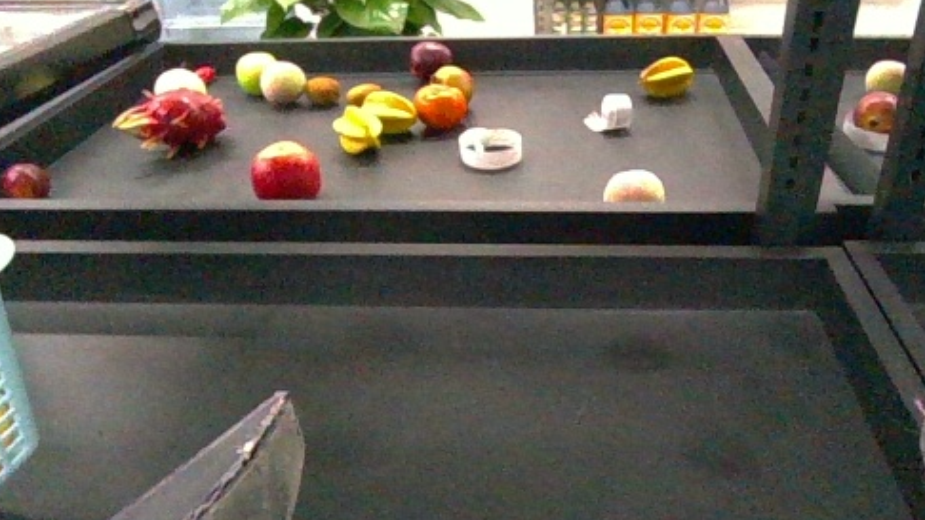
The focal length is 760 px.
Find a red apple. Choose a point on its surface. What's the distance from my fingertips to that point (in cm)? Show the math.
Where the fingertips would meet: pixel (593, 411), depth ≈ 10.0 cm
Red apple: pixel (286, 170), depth ≈ 112.1 cm
Ahead = object depth - fingertip depth = 112.1 - 10.0 = 102.1 cm
Right of the fingertips ≈ -37.5 cm
Down from the fingertips ≈ -12.7 cm
Straight-line distance = √(ahead² + right² + down²) = √(102.1² + (-37.5)² + (-12.7)²) = 109.5 cm
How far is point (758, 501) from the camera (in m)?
0.650
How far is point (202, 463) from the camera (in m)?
0.081
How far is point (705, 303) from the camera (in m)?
0.885
